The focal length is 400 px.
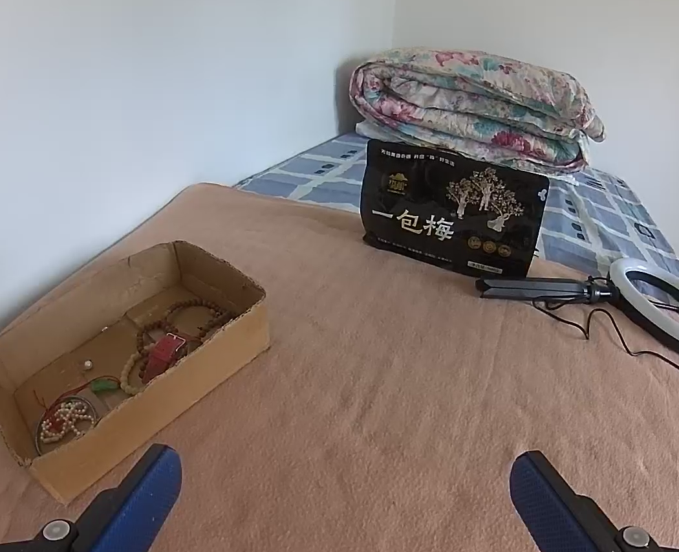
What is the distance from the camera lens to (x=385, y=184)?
0.51 m

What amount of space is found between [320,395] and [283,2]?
0.85 m

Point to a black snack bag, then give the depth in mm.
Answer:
(456,226), 481 mm

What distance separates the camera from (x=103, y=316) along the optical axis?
0.37 m

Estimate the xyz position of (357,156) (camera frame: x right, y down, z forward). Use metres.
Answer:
(0.047, -0.312, 1.001)

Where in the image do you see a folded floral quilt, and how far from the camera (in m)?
(475, 109), 1.006 m

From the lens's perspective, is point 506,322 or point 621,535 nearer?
point 621,535

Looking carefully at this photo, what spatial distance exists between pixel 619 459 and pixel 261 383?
337 millimetres

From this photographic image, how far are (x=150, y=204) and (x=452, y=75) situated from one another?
0.82m

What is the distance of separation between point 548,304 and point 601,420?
18.7cm

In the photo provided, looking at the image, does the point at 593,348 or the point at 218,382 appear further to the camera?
the point at 593,348

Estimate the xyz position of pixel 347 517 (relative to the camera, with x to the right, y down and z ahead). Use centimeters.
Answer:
(0.5, 16.2, 23.4)

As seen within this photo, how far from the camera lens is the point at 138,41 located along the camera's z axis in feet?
1.55

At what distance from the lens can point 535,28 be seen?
1.11 metres

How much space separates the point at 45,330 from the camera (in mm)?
316

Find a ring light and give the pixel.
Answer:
[669,316]

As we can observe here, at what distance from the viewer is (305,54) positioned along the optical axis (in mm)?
904

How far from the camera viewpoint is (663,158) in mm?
1096

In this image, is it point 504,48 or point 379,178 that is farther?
point 504,48

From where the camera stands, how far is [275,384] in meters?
0.34
